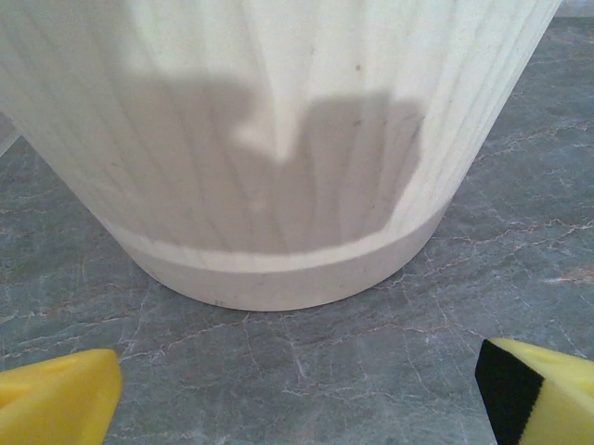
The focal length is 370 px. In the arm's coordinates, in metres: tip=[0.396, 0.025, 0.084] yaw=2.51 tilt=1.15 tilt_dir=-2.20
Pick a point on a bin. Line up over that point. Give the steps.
Bin: at (278, 139)
Going straight down, the gripper lands at: (301, 421)
Gap right in the picture ~ -0.003 m
Gap up in the picture ~ 0.042 m
Picture right, in the arm's axes = (cos(yaw), sin(yaw)) = (cos(2.51), sin(2.51)) = (-0.807, 0.590)
Picture up, in the arm's axes = (-sin(yaw), cos(yaw)) = (-0.590, -0.807)
Move = gap right * picture right + gap up * picture up = -0.003 * (-0.807, 0.590) + 0.042 * (-0.590, -0.807) = (-0.022, -0.036) m
Goal = tip + move = (0.396, 0.025) + (-0.022, -0.036) = (0.374, -0.011) m
Distance to move = sqrt((-0.022)**2 + (-0.036)**2) = 0.042 m
Lined up to begin with (within 0.02 m)? 0.042 >= 0.02, so no
